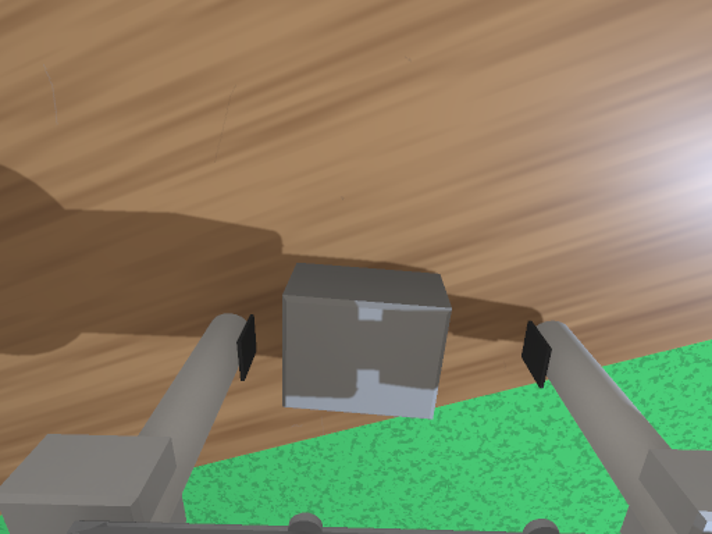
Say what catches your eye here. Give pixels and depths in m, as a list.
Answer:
- block [363,340]: 0.119 m

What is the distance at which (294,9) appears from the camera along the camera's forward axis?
0.11 m

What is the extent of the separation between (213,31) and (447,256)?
3.57 inches

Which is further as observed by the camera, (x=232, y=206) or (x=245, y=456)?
(x=245, y=456)

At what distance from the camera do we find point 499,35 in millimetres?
112

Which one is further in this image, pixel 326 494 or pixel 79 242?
pixel 326 494

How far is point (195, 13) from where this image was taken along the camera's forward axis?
4.45 inches

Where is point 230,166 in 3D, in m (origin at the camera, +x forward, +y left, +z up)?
(0.128, 0.037, 0.030)

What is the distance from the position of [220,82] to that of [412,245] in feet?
0.23

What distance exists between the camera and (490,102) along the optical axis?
11.8cm

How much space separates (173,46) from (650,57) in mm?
125

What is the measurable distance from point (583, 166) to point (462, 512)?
5.64 inches

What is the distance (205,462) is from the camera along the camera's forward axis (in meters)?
0.17

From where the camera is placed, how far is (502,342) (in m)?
0.15

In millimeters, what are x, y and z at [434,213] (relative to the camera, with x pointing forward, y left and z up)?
(131, -24, 16)

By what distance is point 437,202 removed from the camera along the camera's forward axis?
130 mm

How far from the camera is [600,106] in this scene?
0.386ft

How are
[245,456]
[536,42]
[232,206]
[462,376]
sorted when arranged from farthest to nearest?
[245,456] → [462,376] → [232,206] → [536,42]
